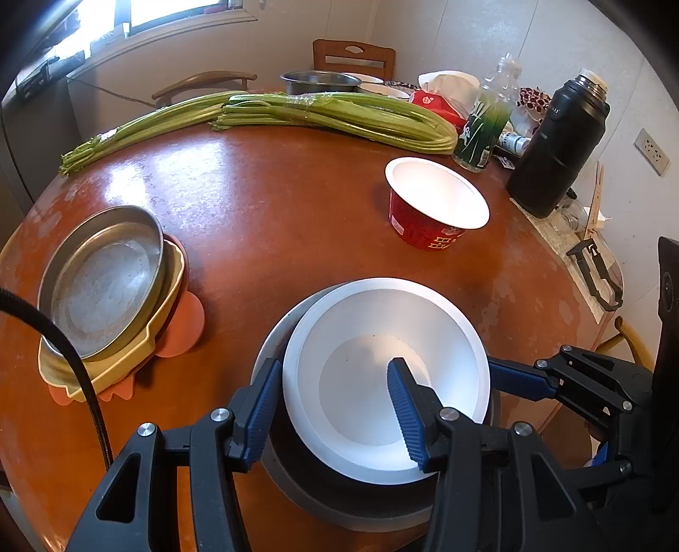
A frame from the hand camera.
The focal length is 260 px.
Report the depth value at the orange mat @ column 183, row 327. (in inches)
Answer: 5.6 inches.
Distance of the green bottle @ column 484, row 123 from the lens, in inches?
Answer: 11.4 inches.
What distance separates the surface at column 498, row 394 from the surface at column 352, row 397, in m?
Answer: 0.093 meters.
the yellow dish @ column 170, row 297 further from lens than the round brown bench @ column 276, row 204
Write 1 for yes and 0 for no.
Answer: 0
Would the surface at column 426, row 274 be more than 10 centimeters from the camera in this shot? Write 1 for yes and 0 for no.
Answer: 1
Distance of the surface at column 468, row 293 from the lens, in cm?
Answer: 22.7 centimeters.
